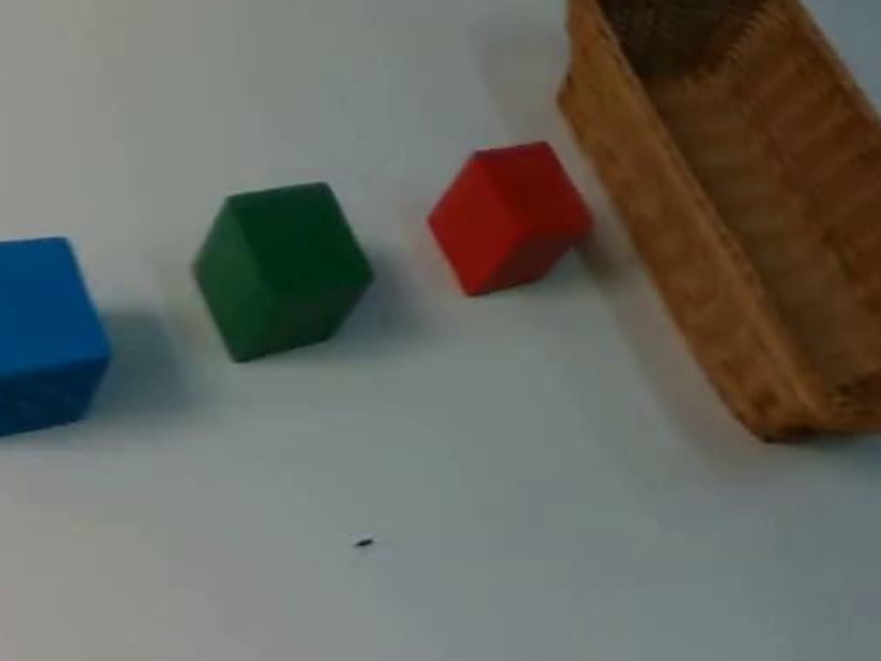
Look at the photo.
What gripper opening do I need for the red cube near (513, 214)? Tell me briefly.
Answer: Something like 70 mm.
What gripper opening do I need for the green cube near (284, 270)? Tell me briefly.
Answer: Something like 70 mm.
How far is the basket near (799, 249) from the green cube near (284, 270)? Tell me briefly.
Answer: Somewhere around 378 mm.
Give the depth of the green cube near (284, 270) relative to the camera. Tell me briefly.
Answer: The camera is 429 mm from the green cube near (284, 270).
